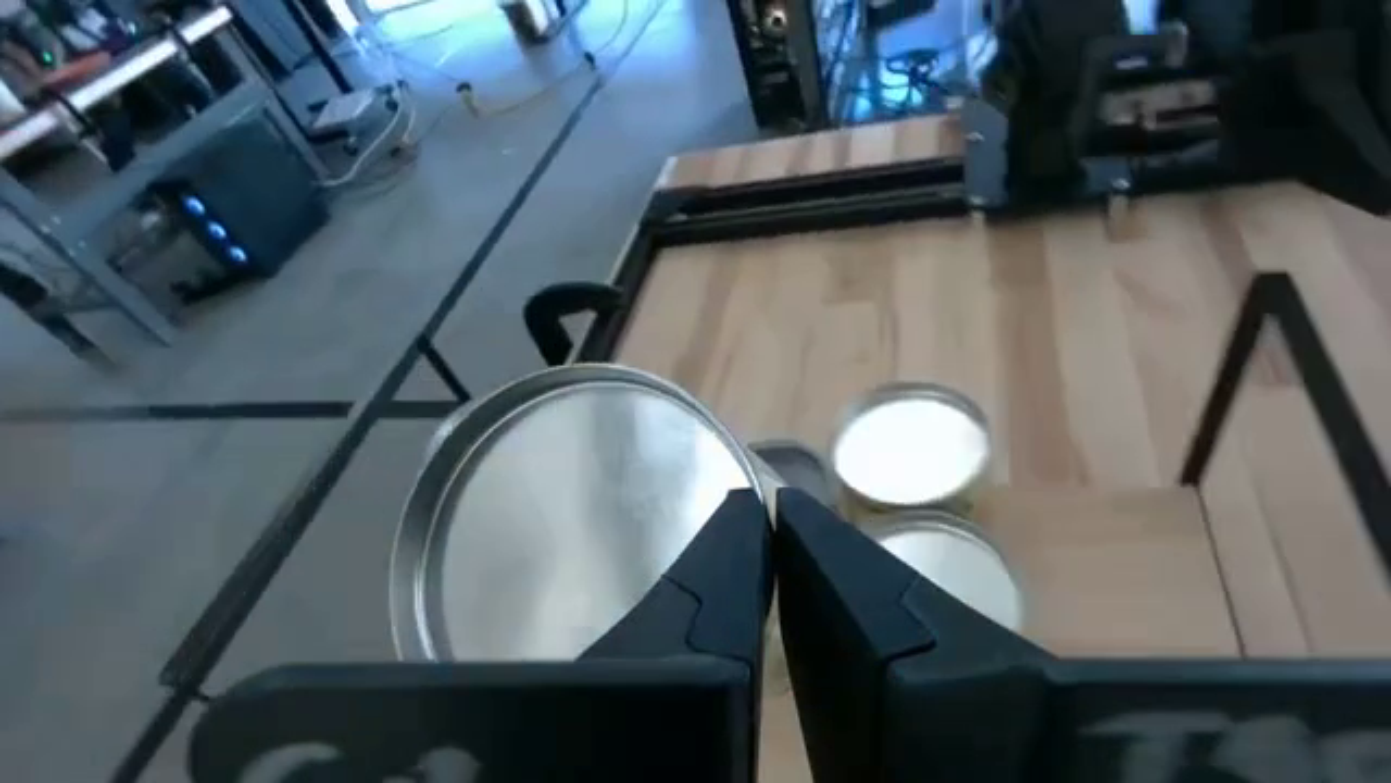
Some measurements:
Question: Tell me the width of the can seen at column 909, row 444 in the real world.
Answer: roughly 6.4 cm

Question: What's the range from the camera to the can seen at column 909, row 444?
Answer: Approximately 29.7 cm.

